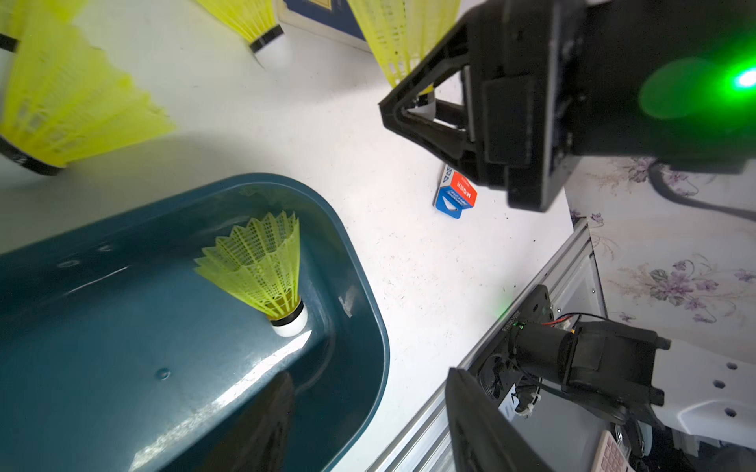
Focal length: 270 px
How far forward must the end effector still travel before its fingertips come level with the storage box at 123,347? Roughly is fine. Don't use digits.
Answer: Two inches
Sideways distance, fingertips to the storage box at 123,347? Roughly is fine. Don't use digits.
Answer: Six inches to the left
